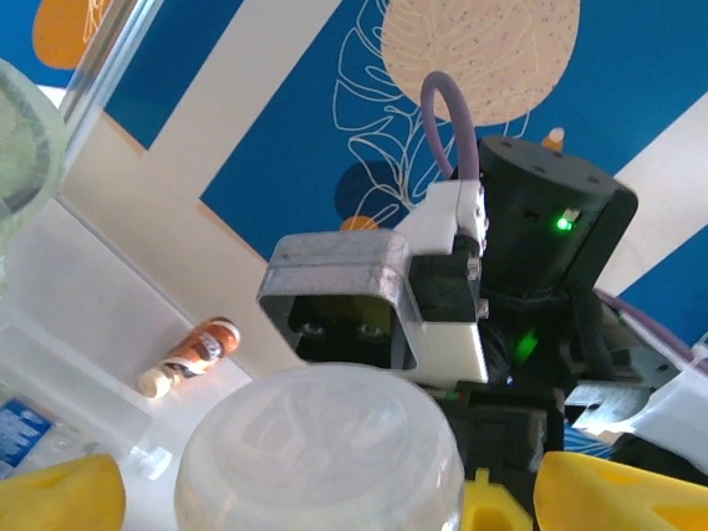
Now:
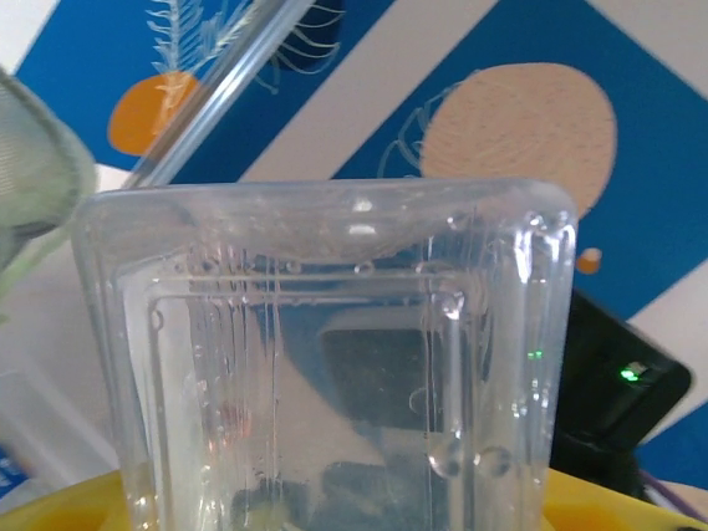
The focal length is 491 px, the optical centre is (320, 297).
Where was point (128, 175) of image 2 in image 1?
[66, 92]
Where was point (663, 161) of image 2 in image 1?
[627, 29]
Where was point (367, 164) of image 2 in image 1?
[325, 57]
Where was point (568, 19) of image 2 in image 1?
out of view
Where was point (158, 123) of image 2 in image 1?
[87, 28]
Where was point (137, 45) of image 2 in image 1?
out of view
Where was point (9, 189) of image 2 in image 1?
out of view
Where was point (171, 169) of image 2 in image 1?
[111, 80]
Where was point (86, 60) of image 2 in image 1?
out of view
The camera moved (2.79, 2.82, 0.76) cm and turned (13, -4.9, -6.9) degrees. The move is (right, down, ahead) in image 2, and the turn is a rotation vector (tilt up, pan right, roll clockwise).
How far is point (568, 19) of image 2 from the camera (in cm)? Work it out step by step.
Match in image 1: out of view, so can't triangulate
Depth by eye ≈ 61.2 cm
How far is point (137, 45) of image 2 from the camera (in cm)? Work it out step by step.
Match in image 1: out of view, so can't triangulate
Depth by eye ≈ 63.2 cm
